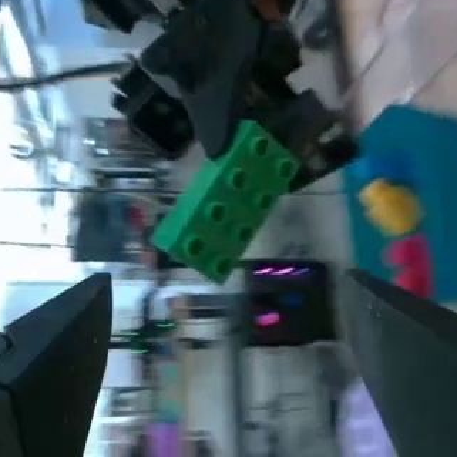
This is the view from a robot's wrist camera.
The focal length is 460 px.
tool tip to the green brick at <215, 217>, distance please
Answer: About 77 mm
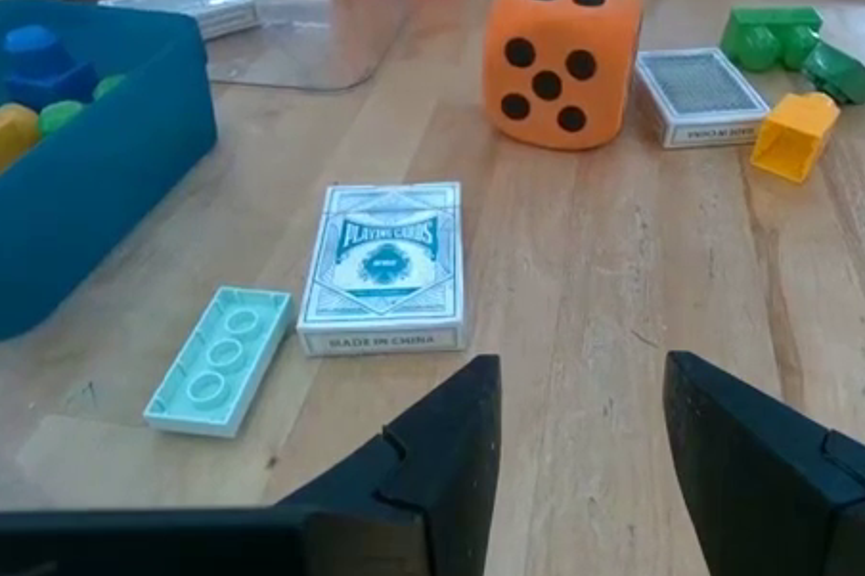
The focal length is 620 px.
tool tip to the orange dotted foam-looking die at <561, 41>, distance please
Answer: About 254 mm
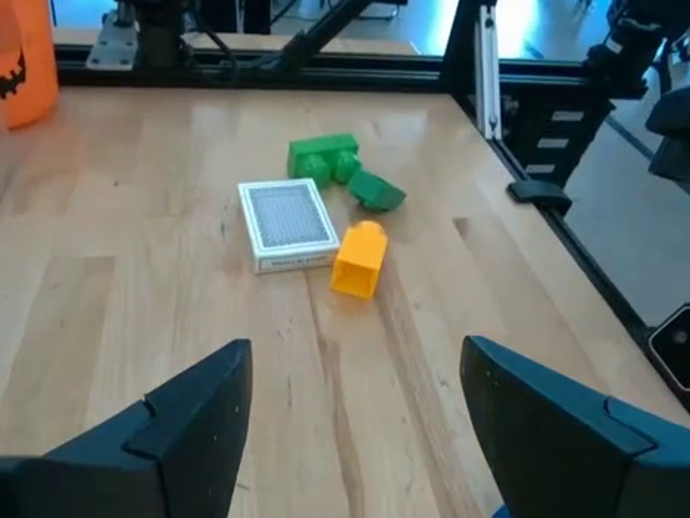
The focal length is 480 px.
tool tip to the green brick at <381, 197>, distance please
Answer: About 316 mm
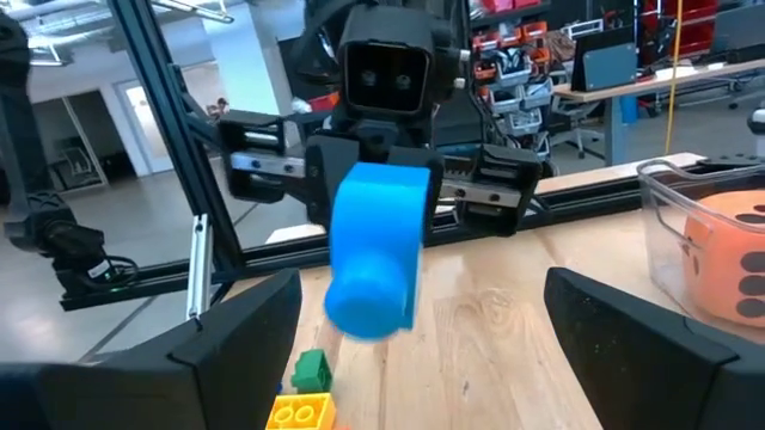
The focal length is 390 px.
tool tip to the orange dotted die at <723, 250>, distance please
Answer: About 279 mm
